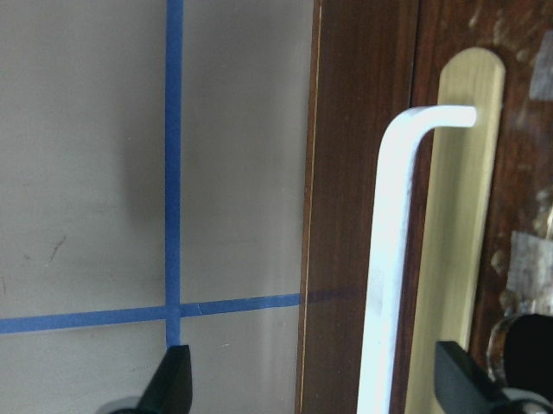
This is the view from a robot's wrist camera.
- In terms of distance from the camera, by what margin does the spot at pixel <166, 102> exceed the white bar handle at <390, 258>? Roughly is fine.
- Roughly 0.10 metres.
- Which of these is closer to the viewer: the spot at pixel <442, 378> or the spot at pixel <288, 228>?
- The spot at pixel <442, 378>.
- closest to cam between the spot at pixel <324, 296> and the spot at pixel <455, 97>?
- The spot at pixel <455, 97>.
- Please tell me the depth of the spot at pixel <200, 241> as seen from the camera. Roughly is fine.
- Roughly 0.28 metres.
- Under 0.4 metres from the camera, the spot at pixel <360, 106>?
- Yes.
